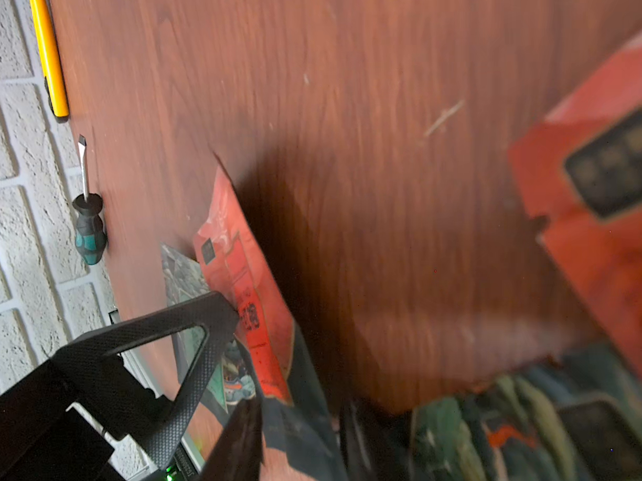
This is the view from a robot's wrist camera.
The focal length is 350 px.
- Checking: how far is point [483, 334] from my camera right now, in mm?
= 64
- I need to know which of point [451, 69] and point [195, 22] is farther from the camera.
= point [195, 22]
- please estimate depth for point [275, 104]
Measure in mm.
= 91
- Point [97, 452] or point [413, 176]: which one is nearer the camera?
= point [413, 176]
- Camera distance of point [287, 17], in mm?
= 79
